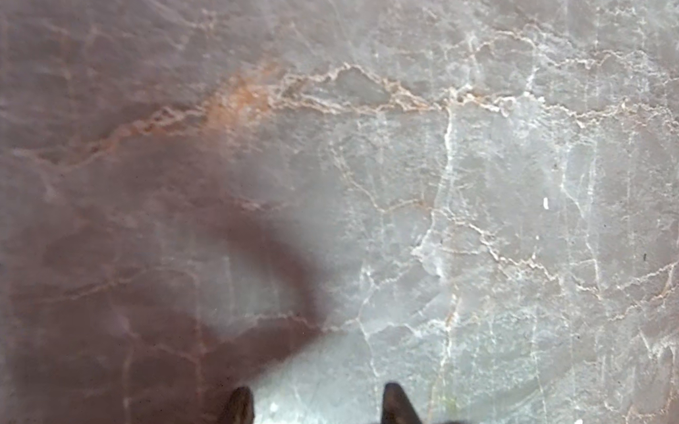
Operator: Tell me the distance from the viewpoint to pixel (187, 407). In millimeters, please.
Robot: 99 mm
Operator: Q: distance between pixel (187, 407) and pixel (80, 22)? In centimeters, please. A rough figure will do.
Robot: 8 cm
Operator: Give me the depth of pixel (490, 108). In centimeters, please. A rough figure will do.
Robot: 13 cm
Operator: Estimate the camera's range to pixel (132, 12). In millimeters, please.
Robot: 82 mm
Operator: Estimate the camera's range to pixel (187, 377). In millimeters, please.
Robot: 98 mm
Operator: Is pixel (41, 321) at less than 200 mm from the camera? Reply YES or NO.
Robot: YES
